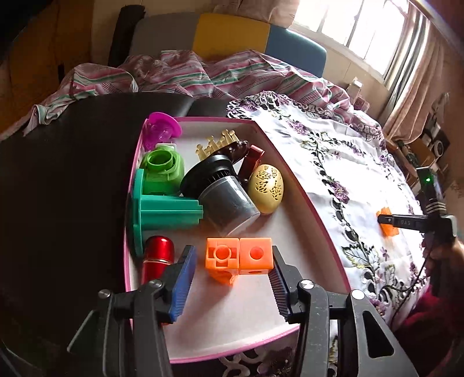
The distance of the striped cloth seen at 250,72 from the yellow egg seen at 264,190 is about 63.3 cm.
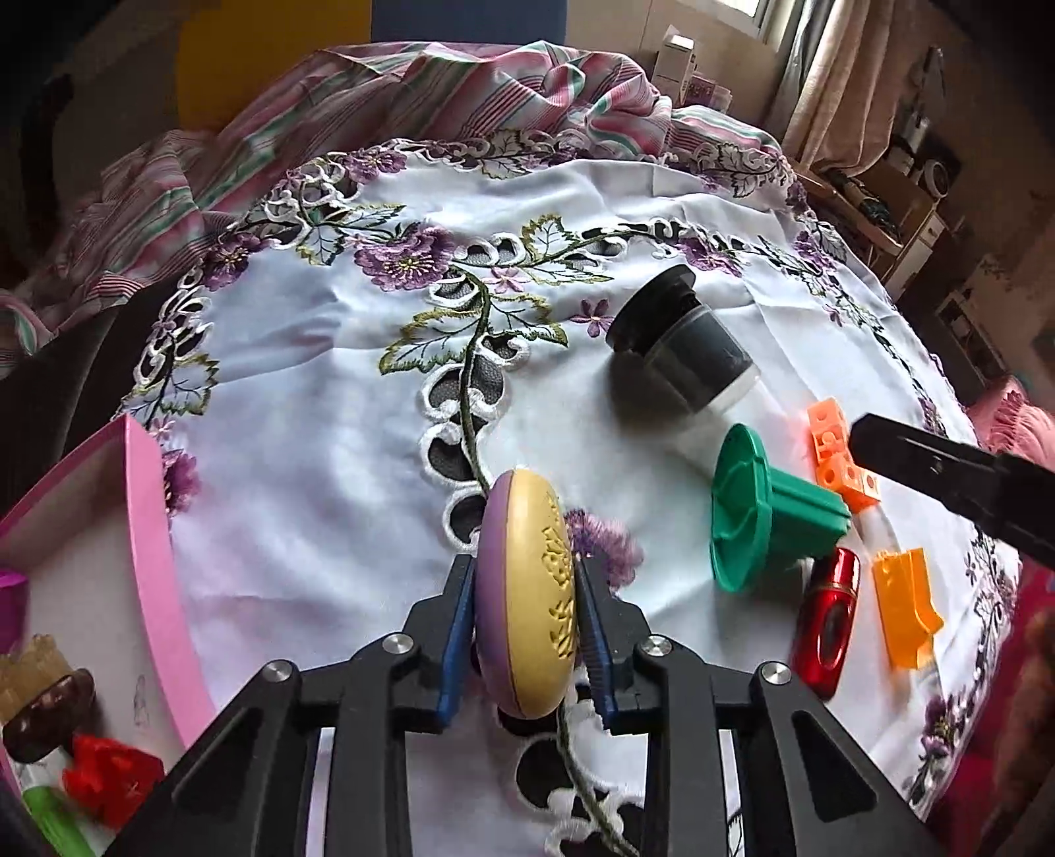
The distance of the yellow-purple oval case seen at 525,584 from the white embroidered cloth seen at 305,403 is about 13.1 cm.
